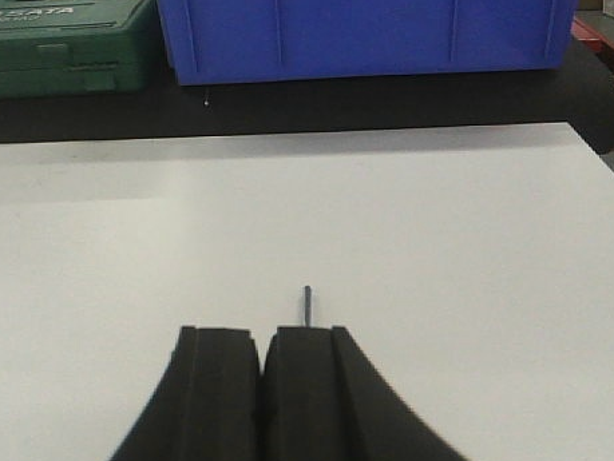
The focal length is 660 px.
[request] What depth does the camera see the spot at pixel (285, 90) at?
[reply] 76.7 cm
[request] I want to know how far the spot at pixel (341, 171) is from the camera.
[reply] 65.3 cm
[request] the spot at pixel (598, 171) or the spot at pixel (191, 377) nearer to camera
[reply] the spot at pixel (191, 377)
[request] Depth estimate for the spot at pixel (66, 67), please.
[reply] 75.0 cm
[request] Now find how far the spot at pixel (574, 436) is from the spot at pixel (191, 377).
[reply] 32.5 cm
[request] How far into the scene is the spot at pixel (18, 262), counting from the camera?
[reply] 53.3 cm
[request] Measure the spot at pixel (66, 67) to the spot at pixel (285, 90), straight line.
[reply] 25.6 cm
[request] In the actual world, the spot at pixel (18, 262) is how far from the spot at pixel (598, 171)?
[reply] 51.4 cm
